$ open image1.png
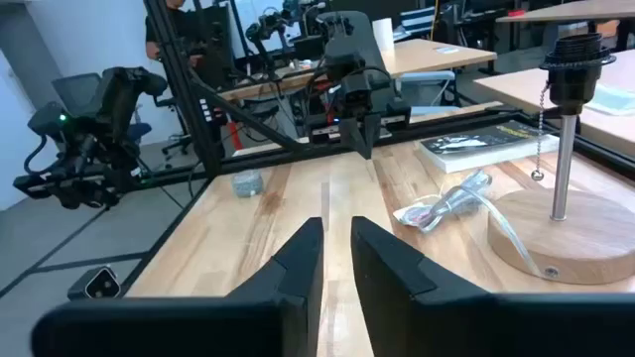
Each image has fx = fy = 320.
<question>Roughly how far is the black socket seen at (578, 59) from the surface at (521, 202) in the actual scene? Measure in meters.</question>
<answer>roughly 0.178 metres</answer>
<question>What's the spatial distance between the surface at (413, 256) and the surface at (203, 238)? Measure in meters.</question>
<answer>roughly 0.493 metres</answer>
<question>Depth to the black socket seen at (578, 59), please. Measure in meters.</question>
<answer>roughly 0.273 metres</answer>
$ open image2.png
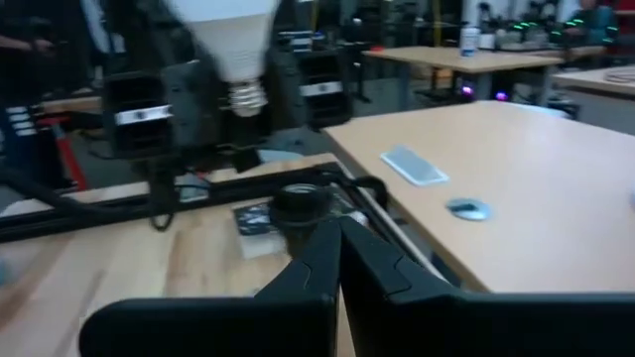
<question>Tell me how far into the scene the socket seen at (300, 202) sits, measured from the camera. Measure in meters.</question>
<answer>roughly 0.220 metres</answer>
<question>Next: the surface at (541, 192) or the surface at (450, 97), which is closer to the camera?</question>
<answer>the surface at (541, 192)</answer>
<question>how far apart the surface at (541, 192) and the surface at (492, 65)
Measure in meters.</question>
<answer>roughly 1.807 metres</answer>
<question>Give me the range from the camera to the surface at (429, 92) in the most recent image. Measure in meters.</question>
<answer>roughly 3.572 metres</answer>
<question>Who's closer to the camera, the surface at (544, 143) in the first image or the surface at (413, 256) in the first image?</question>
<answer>the surface at (413, 256) in the first image</answer>
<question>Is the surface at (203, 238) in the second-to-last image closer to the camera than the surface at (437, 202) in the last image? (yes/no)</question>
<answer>yes</answer>
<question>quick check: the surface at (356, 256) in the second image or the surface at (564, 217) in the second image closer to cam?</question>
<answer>the surface at (356, 256) in the second image</answer>
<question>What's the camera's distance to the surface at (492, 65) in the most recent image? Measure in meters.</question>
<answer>roughly 2.091 metres</answer>
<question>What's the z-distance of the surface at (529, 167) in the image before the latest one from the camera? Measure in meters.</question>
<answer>roughly 0.495 metres</answer>
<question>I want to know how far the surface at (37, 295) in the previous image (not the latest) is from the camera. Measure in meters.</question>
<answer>roughly 1.870 metres</answer>
